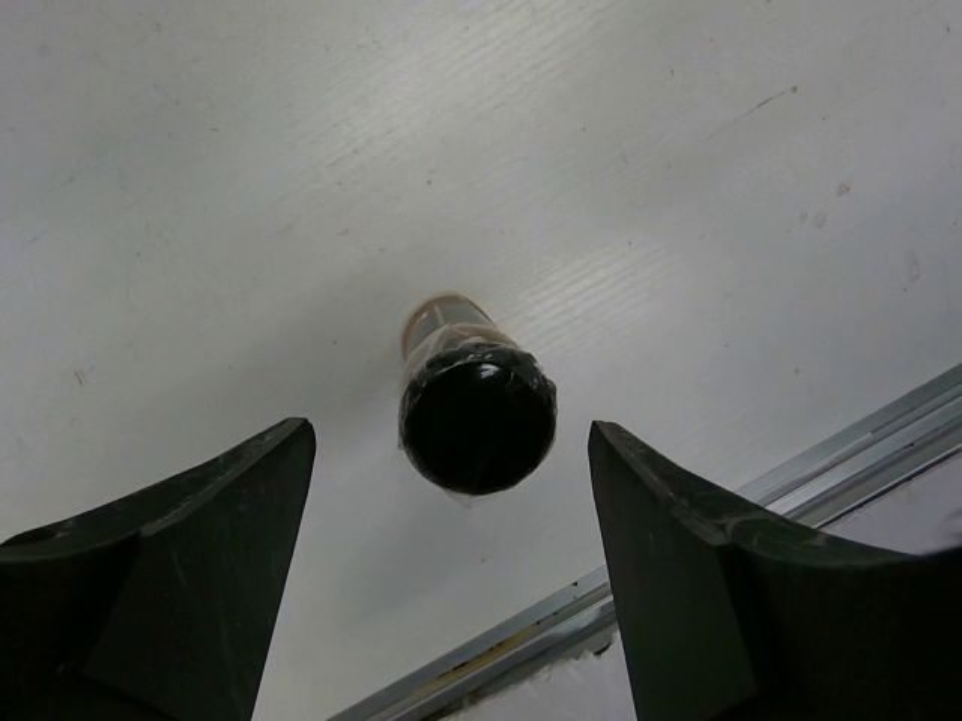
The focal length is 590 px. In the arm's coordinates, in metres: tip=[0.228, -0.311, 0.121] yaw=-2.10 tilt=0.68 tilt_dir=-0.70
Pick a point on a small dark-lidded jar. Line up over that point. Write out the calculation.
Small dark-lidded jar: at (478, 418)
Going straight down, the gripper lands at: (448, 432)
Offset right in the image ≈ 0.007 m
Offset up in the image ≈ 0.003 m
Image right, in the arm's axes = (cos(yaw), sin(yaw)) = (cos(-2.10), sin(-2.10)) = (-0.505, -0.863)
Image up, in the arm's axes = (-sin(yaw), cos(yaw)) = (0.863, -0.505)
Move = offset right × image right + offset up × image up = 0.007 × (-0.505, -0.863) + 0.003 × (0.863, -0.505) = (-0.001, -0.008) m
Goal = tip + move = (0.228, -0.311) + (-0.001, -0.008) = (0.227, -0.319) m
Length of the move = √((-0.001)² + (-0.008)²) = 0.008 m
Lined up before moving (within 0.02 m)? 0.008 < 0.02, so yes
